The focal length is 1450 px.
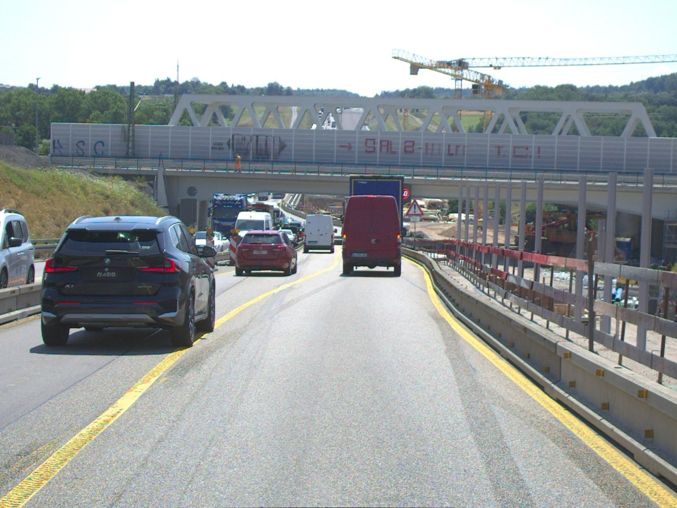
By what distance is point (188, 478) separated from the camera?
8.73m

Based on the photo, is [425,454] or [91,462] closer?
[91,462]

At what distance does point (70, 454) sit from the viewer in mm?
9530

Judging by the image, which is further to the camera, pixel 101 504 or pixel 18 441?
pixel 18 441

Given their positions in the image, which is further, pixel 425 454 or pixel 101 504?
pixel 425 454

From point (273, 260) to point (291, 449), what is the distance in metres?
35.4

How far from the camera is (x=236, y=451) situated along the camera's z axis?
985cm

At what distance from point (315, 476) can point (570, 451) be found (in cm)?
212

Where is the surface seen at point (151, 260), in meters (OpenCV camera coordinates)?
(-2.14, 0.07, 16.61)

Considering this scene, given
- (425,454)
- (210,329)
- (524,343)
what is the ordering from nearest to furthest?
(425,454) → (524,343) → (210,329)

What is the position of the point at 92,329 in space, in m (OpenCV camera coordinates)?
(-2.81, 0.86, 16.57)

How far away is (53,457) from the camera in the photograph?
30.6 ft

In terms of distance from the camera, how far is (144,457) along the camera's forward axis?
9429 mm

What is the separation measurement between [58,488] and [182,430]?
256 cm

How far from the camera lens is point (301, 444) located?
33.3 feet

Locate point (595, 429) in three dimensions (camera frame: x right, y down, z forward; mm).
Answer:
(1979, 1339, 11158)

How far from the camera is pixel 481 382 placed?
14.4 m

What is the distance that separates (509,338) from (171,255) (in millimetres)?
4573

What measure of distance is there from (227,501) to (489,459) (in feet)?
7.76

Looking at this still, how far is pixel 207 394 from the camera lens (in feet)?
42.7

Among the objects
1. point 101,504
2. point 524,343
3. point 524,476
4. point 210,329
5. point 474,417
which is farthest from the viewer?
point 210,329

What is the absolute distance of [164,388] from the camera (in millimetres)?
13301

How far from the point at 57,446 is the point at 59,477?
120 centimetres
